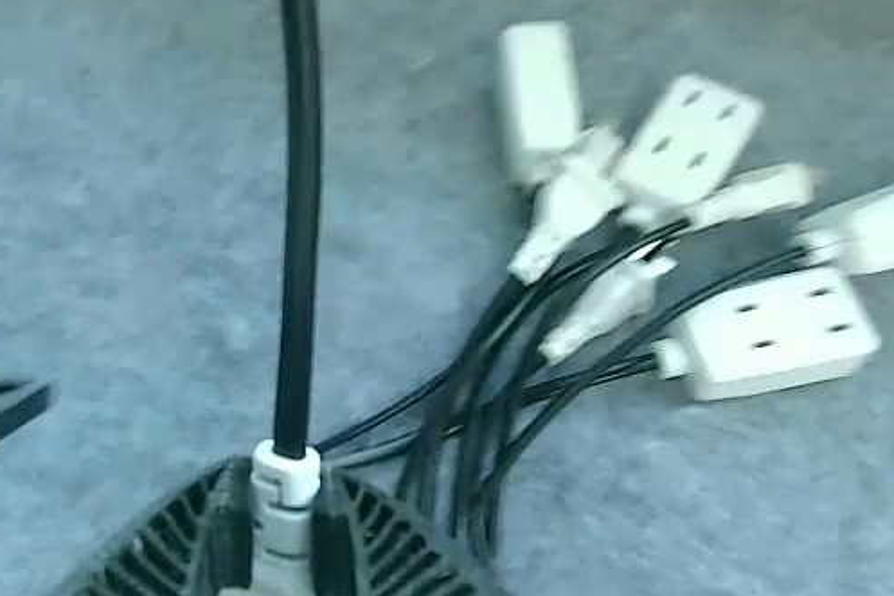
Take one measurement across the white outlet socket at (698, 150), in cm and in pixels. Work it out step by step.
True size ≈ 3.1 cm
Edge pixels: (648, 118), (730, 171)
Size in the image = sqrt((730 - 648)^2 + (171 - 118)^2) = 98 px
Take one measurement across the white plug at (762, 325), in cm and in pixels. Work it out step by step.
True size ≈ 3.2 cm
Edge pixels: (752, 283), (778, 389)
Size in the image = sqrt((778 - 752)^2 + (389 - 283)^2) = 109 px
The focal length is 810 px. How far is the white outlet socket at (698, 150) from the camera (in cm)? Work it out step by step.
Distance = focal length * true size / size in the image = 810 * 3.1 / 98 = 25.6 cm
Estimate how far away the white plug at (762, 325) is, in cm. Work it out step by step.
Distance = focal length * true size / size in the image = 810 * 3.2 / 109 = 23.8 cm
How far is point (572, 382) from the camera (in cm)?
24.7
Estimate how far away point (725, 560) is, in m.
0.229
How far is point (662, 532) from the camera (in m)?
0.234
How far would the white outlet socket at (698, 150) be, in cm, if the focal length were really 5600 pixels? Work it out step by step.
Distance = focal length * true size / size in the image = 5600 * 3.1 / 98 = 177.1 cm
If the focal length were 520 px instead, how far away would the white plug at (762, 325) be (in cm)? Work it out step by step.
Distance = focal length * true size / size in the image = 520 * 3.2 / 109 = 15.3 cm
